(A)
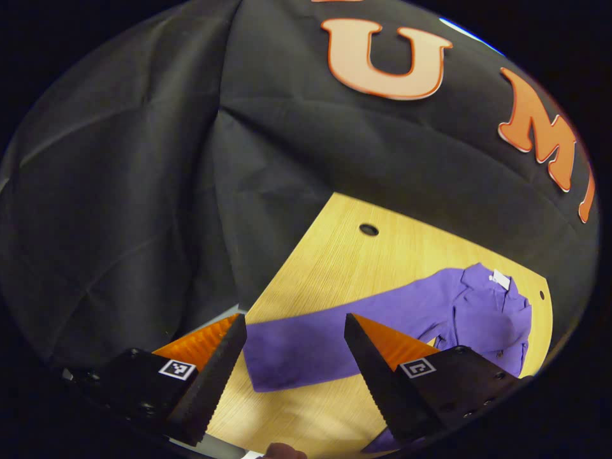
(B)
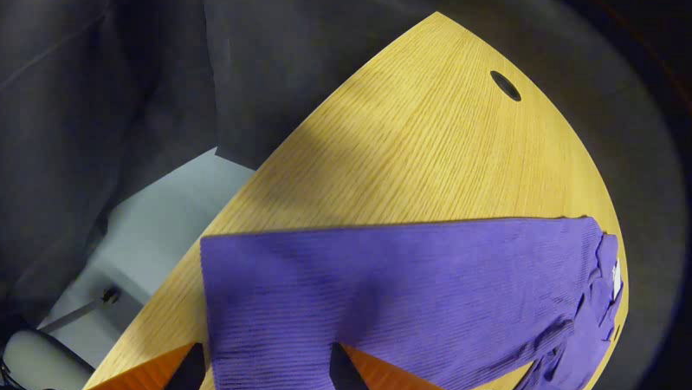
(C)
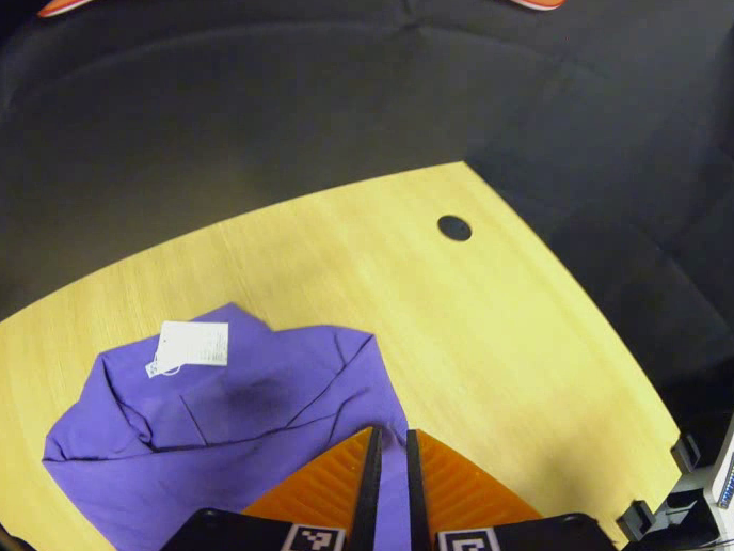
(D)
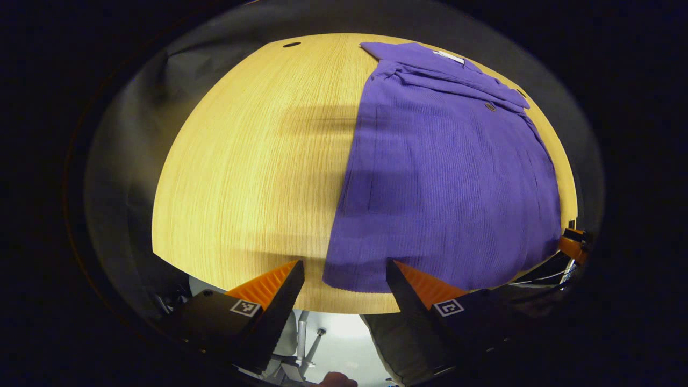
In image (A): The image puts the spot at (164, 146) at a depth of 43.0 centimeters.
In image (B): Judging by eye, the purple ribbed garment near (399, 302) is 16.4 centimeters from the camera.
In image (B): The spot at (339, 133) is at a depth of 19.3 centimeters.
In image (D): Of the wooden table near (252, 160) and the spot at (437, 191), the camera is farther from the wooden table near (252, 160).
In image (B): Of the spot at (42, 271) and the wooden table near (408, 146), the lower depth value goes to the wooden table near (408, 146).
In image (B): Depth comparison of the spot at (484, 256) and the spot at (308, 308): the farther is the spot at (484, 256).
